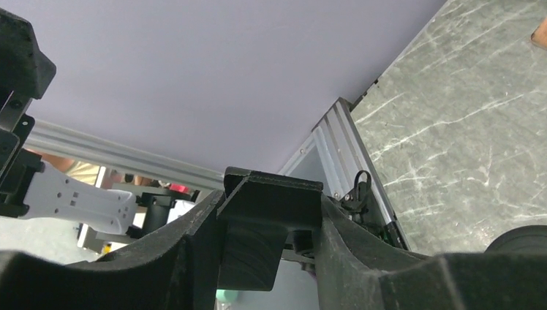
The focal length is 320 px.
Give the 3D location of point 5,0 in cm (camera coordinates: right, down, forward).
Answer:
(-36.3, -20.9, 43.6)

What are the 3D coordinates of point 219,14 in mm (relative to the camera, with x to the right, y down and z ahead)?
(-80, -211, 478)

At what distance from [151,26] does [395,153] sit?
411 millimetres

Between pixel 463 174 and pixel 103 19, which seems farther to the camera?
pixel 103 19

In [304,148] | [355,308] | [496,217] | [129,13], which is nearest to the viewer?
[355,308]

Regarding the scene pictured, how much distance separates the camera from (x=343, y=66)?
566 mm

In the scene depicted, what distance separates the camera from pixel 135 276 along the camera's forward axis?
0.06 metres

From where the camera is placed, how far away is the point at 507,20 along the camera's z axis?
1.212ft

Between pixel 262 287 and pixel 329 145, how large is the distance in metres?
0.48

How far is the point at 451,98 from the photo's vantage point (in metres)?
0.41

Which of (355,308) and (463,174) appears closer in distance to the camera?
(355,308)

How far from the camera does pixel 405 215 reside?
16.31 inches

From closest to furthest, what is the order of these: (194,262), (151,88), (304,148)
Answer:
(194,262), (151,88), (304,148)

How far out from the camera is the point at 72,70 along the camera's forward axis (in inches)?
20.41

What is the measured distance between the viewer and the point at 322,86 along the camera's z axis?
59.2 cm

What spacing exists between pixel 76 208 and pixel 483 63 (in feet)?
1.73

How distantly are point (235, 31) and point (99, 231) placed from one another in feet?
1.17

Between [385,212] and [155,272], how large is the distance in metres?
0.42

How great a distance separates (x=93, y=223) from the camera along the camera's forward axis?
1.353ft

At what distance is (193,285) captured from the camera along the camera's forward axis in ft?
0.31

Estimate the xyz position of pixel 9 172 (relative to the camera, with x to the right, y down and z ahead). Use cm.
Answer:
(-25.5, 1.7, 31.1)

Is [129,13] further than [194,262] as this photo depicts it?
Yes
